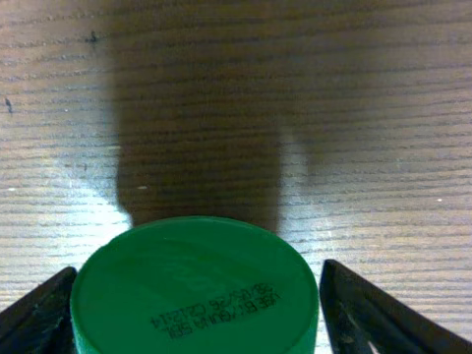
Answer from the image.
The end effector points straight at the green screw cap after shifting 0.0 in right and 0.4 in up.
